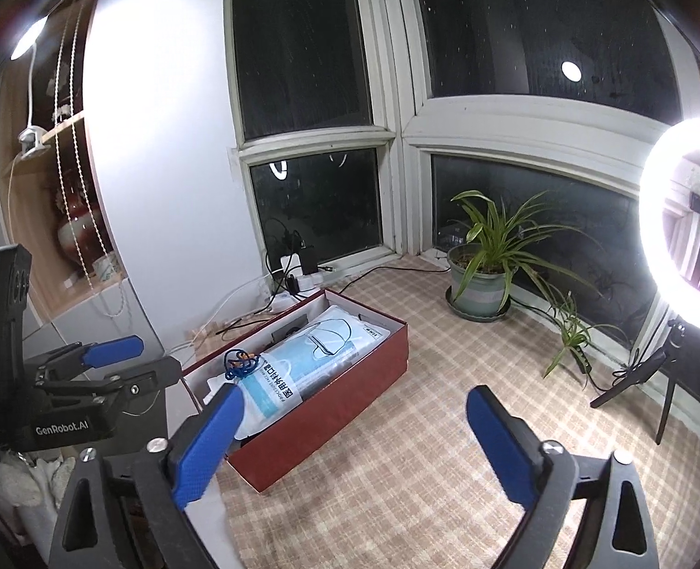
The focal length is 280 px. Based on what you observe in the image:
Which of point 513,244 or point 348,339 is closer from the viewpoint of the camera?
point 348,339

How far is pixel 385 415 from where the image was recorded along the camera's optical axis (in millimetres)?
383

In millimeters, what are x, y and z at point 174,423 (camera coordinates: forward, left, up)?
(382, 309, -235)

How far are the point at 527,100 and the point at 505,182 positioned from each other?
20.7cm

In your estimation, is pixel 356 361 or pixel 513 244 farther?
pixel 513 244

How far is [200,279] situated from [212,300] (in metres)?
0.060

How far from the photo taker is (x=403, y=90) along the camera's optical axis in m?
0.609

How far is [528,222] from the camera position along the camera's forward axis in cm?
48.2

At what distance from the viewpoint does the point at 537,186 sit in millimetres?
468

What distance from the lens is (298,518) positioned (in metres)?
0.250

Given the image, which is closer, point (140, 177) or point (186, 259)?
point (140, 177)

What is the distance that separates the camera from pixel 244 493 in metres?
0.279

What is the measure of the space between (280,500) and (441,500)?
0.200 meters

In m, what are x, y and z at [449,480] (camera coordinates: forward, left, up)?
(0.276, -0.125, -0.241)

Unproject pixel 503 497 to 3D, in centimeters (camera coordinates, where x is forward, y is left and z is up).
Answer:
(23.6, -18.8, -25.5)

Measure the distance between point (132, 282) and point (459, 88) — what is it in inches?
32.99

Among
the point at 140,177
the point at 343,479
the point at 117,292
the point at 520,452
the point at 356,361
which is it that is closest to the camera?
the point at 520,452

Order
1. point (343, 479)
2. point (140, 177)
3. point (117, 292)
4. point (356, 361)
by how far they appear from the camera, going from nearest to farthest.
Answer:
point (343, 479)
point (356, 361)
point (140, 177)
point (117, 292)

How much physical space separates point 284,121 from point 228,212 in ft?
0.844

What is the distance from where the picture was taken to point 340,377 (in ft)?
1.080

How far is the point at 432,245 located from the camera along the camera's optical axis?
2.722ft

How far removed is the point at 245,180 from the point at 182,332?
0.376 m

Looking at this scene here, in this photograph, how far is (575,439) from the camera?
10.60 inches
